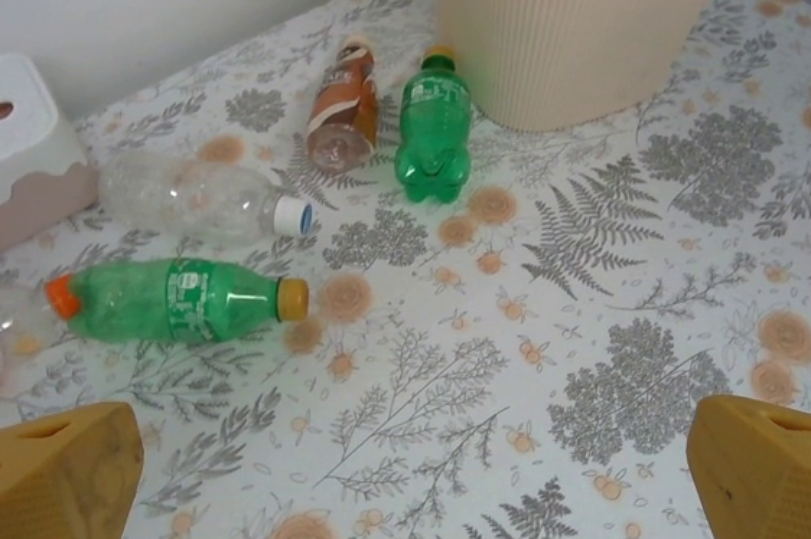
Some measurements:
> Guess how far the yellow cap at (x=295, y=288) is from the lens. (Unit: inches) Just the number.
15.5
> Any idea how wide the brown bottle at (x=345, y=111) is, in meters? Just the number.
0.054
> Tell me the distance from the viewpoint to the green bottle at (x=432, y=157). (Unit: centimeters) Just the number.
44.7
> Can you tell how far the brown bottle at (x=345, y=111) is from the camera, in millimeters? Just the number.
462
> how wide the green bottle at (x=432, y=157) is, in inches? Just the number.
2.3
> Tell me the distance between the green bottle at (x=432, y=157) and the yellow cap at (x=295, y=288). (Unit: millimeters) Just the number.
148
